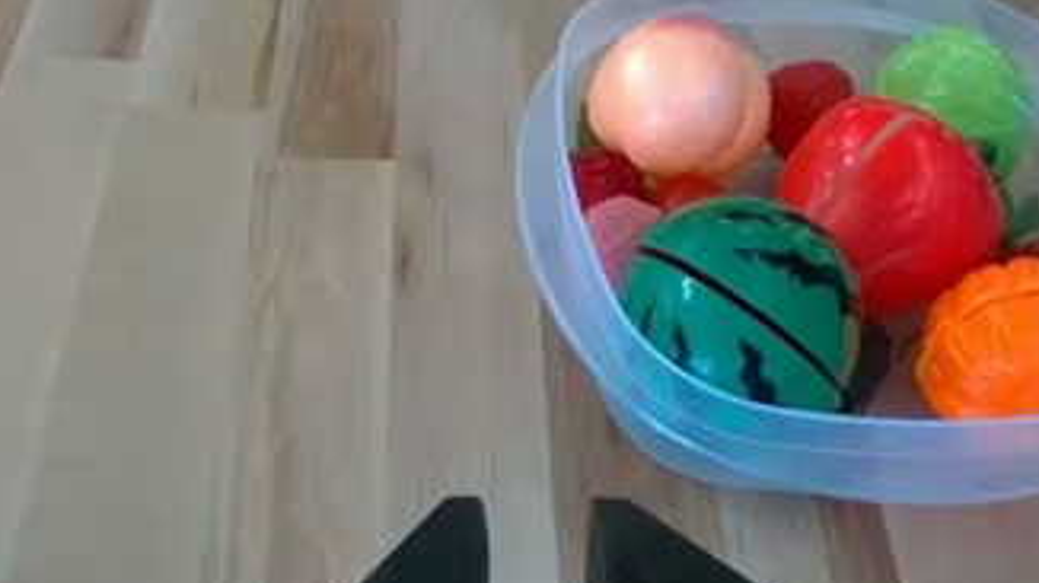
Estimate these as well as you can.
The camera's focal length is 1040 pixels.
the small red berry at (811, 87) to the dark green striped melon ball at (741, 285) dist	4.3 inches
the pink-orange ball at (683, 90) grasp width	1.9 inches
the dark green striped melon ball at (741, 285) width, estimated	2.2 inches
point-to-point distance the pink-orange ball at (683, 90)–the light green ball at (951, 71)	3.1 inches
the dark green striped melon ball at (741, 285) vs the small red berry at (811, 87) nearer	the dark green striped melon ball
